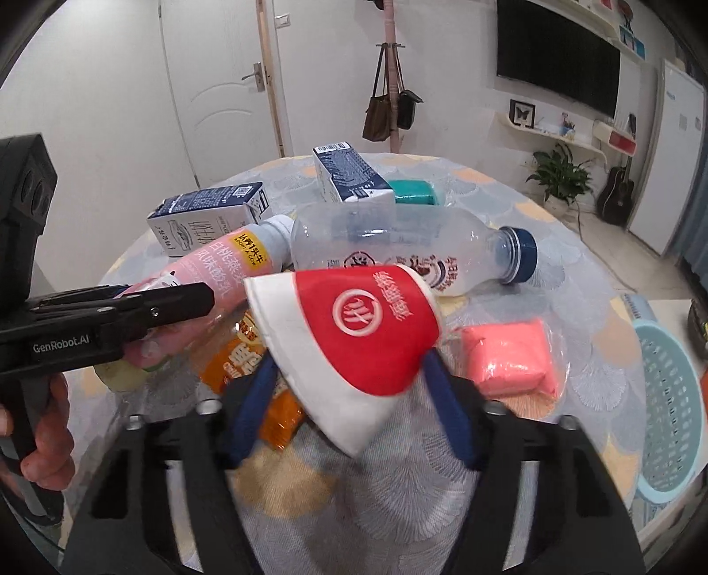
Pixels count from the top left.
depth of the table seen at (487, 195)
Answer in inches. No need to be exact. -> 10
how far away is the spot at (263, 266) from the camera in this shot
Answer in inches. No need to be exact. -> 6
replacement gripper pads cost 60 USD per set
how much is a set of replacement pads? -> 60 USD
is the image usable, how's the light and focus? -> Bright indoor light and mostly clear, with the near gripper fingers a bit blurry.
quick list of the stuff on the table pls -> paper cup, two bottles, blue and white boxes, orange packet, pink packet, teal item
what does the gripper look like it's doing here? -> It seems to be picking up a paper cup, maybe to clear the table.
